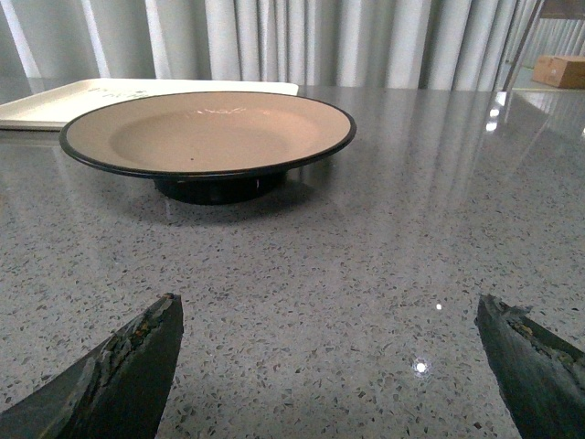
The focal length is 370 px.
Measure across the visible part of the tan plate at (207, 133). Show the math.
True size ≈ 17.8 cm
Edges: (62, 148), (342, 148)
Apparent size = 342 - 62 = 280 px
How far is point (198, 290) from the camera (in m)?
0.189
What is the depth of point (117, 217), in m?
0.255
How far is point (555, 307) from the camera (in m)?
0.182
